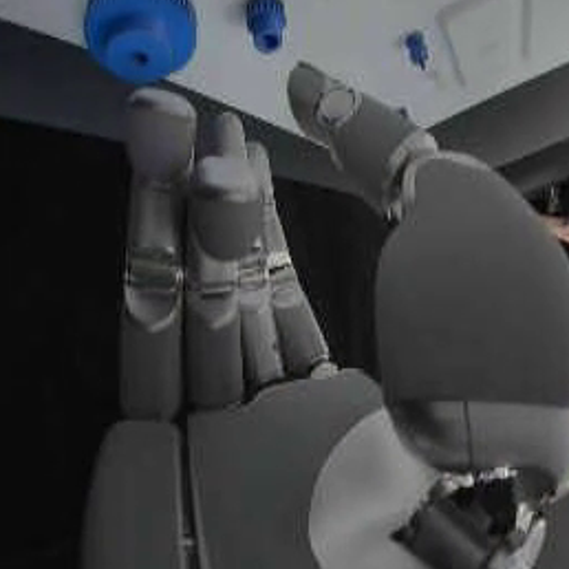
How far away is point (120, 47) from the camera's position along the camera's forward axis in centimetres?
11.7

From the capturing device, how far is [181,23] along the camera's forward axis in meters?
0.123

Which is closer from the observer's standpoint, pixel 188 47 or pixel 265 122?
pixel 188 47

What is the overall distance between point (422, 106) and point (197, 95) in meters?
0.221

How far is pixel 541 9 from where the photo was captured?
0.122 metres

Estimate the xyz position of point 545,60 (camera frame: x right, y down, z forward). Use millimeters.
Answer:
(258, -168, 182)

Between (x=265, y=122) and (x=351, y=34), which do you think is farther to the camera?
(x=265, y=122)

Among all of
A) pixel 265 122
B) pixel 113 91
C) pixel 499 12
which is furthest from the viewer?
pixel 265 122

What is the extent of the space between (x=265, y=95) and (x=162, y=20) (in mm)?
112

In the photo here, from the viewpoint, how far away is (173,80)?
0.182 meters

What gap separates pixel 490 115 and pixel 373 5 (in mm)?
284

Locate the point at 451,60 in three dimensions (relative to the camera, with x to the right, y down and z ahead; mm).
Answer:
(136, -145, 189)

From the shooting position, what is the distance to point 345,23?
0.150 metres

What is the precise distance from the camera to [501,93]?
24.9 cm

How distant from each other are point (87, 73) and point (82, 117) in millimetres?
53

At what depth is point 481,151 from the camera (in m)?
0.433

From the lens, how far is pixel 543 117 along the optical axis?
1.067 feet

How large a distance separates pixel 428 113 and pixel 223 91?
223mm

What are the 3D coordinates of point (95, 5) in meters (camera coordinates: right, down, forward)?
(-0.097, -0.098, 0.102)

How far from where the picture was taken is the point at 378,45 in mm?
171

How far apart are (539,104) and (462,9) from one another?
11.60 inches

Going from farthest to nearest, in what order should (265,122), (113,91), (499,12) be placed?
(265,122) → (113,91) → (499,12)
